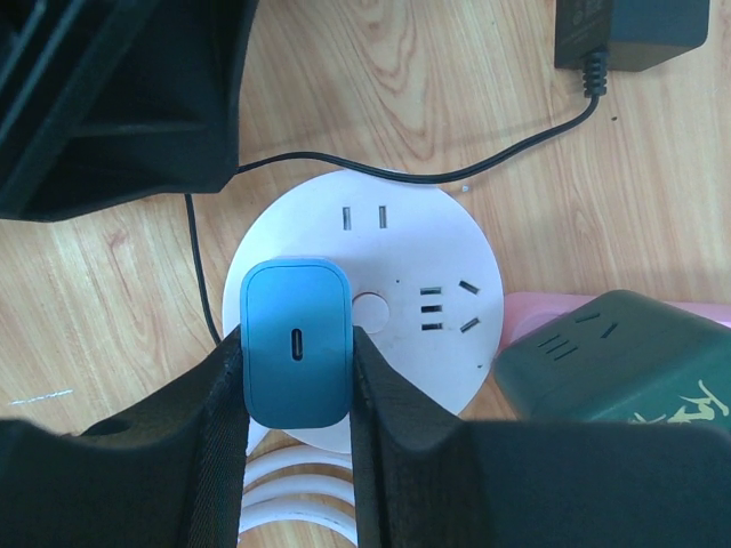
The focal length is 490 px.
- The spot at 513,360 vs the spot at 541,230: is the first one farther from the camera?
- Nope.
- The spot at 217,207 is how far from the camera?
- It's about 185 mm away.
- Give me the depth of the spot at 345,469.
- Approximately 203 mm.
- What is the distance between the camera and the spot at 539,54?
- It's roughly 212 mm from the lens.
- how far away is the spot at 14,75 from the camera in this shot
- Its depth is about 69 mm.
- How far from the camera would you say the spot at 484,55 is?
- Close to 206 mm.
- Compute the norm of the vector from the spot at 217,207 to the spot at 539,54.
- That's roughly 148 mm.
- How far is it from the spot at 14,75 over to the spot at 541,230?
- Looks like 196 mm.
